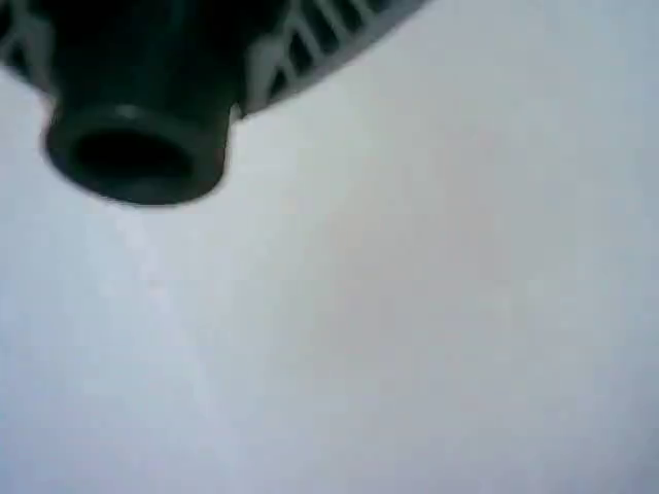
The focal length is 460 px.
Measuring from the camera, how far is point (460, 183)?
10.73 inches

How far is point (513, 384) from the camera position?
262mm

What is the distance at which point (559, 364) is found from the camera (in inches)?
10.20

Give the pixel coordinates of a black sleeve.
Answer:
[135, 149]

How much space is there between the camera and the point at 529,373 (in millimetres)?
261

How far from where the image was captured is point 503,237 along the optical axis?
26.6 centimetres

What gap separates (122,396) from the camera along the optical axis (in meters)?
0.314

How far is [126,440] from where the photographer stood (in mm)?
312
